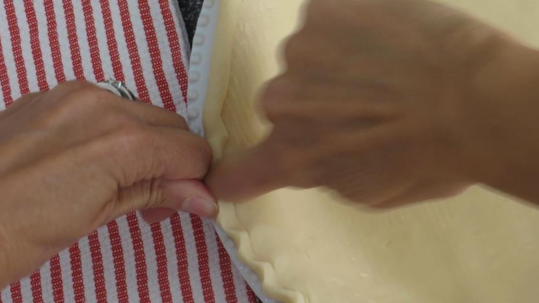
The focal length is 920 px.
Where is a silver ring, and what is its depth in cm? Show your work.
Location: (118, 89)
Edge pixels: (98, 81), (138, 98)
Size in the image = √((138 - 98)² + (98 - 81)²) = 43 px
True size ≈ 1.8 cm
Depth = focal length × true size / size in the image = 920 × 1.8 / 43 = 38.5 cm
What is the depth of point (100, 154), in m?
0.34
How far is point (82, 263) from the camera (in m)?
0.41
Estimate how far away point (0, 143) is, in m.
0.34
